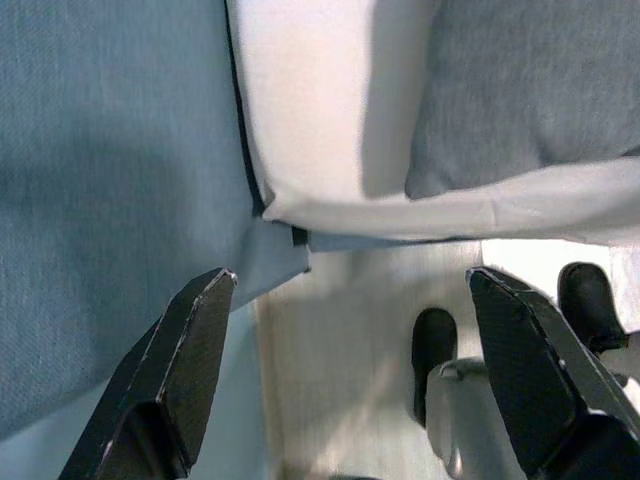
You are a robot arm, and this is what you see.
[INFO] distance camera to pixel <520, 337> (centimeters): 8.3
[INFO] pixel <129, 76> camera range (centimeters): 19.2
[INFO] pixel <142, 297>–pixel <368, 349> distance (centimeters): 56.5
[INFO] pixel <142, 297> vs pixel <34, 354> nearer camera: pixel <34, 354>
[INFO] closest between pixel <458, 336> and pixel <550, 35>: pixel <550, 35>
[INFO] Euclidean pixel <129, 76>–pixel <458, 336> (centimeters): 62.9
